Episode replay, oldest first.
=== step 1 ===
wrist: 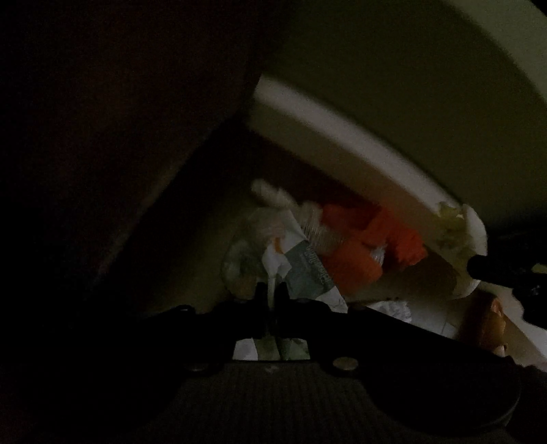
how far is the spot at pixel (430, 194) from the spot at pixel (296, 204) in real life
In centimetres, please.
21.3 cm.
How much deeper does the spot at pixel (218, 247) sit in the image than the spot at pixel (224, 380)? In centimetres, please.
32.1 cm.
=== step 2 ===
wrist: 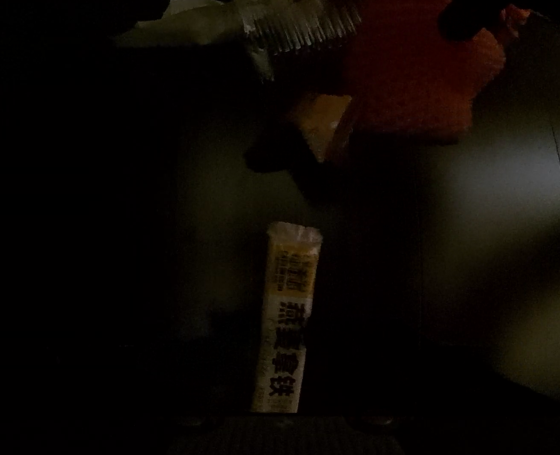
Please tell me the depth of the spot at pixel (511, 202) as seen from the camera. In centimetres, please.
17.2 cm.
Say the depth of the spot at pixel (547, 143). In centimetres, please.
17.5 cm.
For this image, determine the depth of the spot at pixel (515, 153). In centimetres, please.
17.4 cm.
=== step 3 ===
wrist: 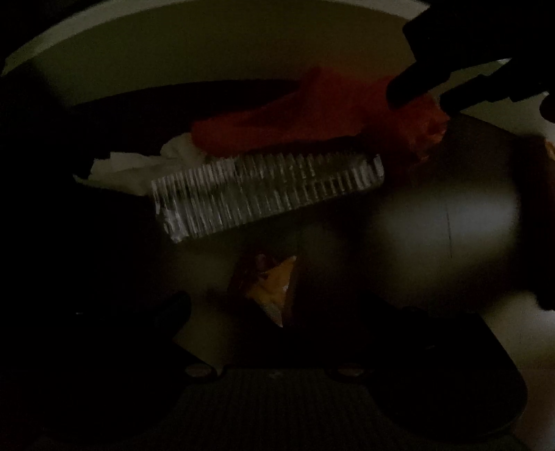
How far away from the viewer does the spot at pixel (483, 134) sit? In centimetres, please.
21.0 cm.
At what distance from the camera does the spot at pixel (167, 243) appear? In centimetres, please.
17.3 cm.
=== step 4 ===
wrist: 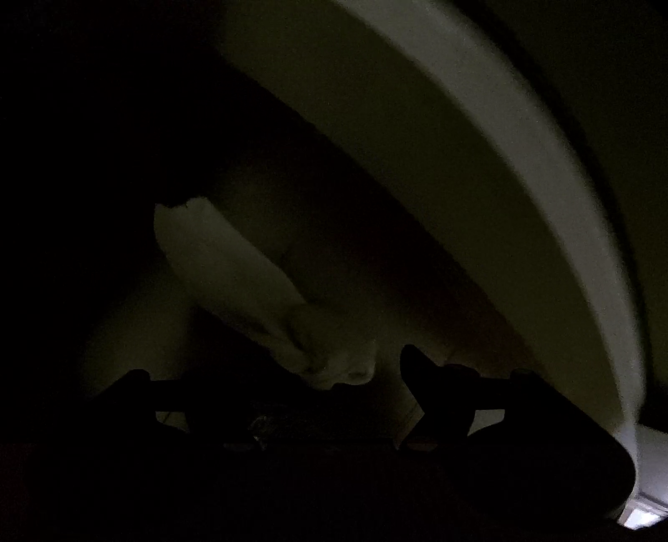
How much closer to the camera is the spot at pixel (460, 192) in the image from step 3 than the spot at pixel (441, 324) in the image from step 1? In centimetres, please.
19.8 cm.
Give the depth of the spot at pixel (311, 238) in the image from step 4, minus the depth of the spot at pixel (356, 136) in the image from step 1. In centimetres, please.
-15.6 cm.
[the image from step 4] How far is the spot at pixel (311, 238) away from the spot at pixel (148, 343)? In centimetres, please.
11.9 cm.
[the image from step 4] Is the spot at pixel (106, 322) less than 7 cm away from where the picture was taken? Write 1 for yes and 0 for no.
0
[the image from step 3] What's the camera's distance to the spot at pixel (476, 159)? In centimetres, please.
20.4 cm.
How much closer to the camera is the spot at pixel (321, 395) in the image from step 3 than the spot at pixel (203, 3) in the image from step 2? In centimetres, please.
9.2 cm.
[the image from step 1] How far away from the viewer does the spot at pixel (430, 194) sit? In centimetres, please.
33.6 cm.
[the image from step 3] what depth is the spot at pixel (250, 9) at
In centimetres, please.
12.2 cm.
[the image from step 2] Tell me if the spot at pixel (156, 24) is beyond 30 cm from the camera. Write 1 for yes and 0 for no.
0
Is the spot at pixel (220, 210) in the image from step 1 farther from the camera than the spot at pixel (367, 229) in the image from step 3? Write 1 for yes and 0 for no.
1
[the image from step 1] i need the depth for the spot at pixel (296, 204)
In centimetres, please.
40.0 cm.
